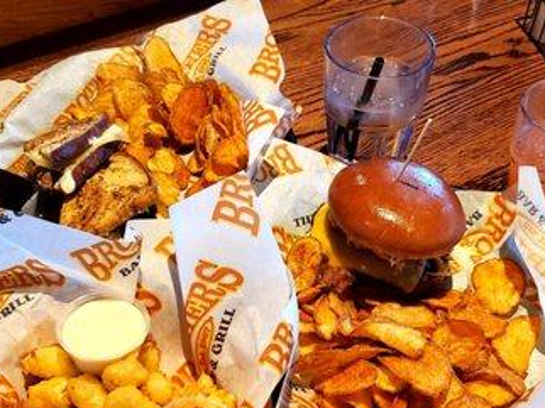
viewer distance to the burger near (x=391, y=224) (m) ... 0.704
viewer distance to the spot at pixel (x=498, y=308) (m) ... 0.735
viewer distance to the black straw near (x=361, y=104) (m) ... 0.815
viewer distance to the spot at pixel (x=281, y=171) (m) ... 0.805
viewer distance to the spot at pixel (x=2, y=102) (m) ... 0.852
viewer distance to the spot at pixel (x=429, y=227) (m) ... 0.705
